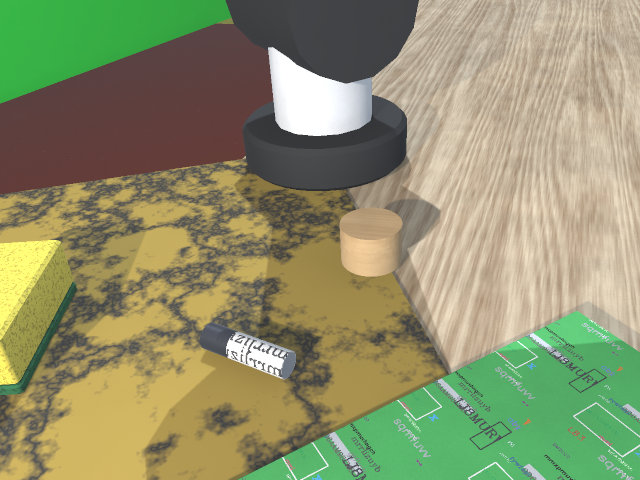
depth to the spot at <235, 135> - 3017 millimetres
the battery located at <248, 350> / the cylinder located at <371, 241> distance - 99 millimetres
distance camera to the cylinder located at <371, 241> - 346 millimetres
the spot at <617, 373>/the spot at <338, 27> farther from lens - The spot at <338, 27>
